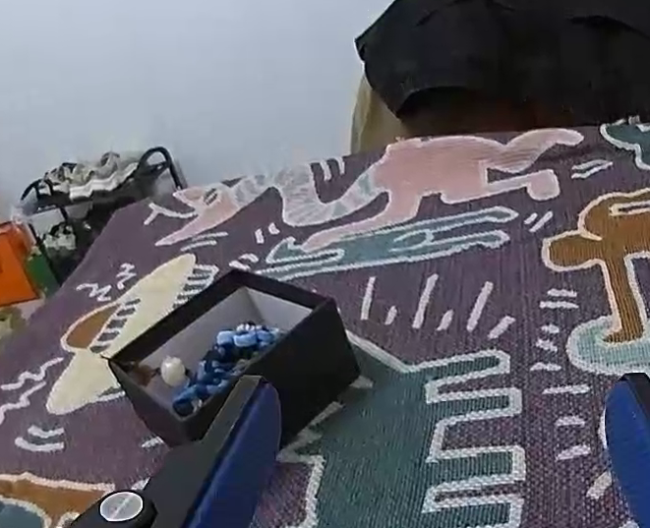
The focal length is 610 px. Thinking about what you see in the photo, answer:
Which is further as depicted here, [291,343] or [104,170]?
[104,170]

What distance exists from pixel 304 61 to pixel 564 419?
1729mm

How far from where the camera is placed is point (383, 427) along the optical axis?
33.3 centimetres

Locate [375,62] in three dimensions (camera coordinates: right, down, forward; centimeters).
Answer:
(6.3, -27.2, 78.8)

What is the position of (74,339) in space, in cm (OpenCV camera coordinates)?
(-23.5, 7.1, 52.7)

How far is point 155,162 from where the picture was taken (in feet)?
6.759

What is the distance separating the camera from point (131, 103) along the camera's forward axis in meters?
2.058

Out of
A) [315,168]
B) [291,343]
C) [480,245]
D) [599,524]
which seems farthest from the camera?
[315,168]

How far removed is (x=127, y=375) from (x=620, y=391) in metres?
0.323

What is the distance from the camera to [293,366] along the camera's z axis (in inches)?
13.23

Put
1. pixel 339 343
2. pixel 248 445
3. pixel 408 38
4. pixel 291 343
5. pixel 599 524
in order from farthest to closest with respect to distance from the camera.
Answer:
pixel 408 38 > pixel 339 343 > pixel 291 343 > pixel 599 524 > pixel 248 445

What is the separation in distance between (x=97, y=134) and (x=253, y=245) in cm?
182.4

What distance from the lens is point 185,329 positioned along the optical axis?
1.318 ft

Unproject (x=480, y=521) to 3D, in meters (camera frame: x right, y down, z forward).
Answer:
(0.067, 0.120, 0.256)

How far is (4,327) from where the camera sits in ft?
7.942

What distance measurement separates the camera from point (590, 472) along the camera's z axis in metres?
0.257

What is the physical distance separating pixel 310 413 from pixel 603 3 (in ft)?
2.151

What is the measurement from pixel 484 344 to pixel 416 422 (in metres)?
0.072

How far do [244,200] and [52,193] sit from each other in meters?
1.654

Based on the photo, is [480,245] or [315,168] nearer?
[480,245]

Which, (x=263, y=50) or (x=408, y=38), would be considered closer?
(x=408, y=38)

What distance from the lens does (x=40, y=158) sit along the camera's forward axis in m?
2.280

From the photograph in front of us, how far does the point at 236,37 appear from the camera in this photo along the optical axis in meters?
1.854
